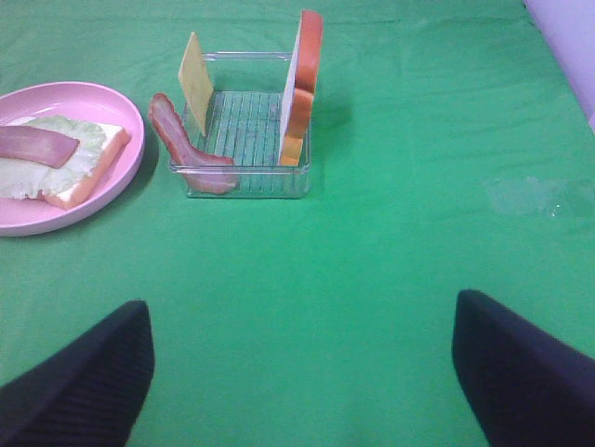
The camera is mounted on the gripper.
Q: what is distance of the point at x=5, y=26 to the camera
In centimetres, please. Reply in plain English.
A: I'd estimate 67.5 centimetres.
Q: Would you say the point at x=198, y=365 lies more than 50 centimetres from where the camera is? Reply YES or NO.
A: NO.
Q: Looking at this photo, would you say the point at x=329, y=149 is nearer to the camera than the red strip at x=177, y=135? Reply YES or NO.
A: NO.
